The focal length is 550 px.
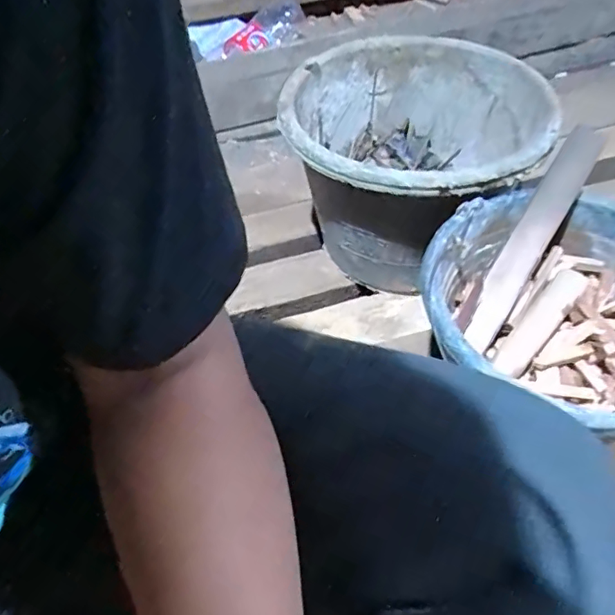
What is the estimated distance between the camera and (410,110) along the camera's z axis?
0.765 meters

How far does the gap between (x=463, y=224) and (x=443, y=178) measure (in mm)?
48

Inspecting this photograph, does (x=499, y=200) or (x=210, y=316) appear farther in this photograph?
(x=499, y=200)

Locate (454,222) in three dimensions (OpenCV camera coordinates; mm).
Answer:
(132, -77, 493)

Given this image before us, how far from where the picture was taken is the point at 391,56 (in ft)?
2.324

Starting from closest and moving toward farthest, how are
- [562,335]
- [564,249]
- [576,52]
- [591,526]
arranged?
[591,526]
[562,335]
[564,249]
[576,52]

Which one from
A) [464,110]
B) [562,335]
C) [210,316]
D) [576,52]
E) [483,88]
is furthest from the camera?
[576,52]

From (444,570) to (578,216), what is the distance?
0.392 metres

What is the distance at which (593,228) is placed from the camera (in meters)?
0.510

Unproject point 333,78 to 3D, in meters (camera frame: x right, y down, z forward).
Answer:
(0.032, -0.279, 0.666)

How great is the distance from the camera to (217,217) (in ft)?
0.801

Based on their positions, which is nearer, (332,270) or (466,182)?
(466,182)

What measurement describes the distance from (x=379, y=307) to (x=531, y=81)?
0.992 ft

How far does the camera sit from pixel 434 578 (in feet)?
0.758

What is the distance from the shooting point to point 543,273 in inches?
19.95

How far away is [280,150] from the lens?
3.480 feet

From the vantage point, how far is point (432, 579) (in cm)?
23.2

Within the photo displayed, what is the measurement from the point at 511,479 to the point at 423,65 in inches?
23.20

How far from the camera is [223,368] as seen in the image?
268 millimetres

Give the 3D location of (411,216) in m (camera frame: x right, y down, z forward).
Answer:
(0.099, -0.087, 0.523)

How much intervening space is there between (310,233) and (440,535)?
542 mm

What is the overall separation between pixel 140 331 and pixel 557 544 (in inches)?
7.47
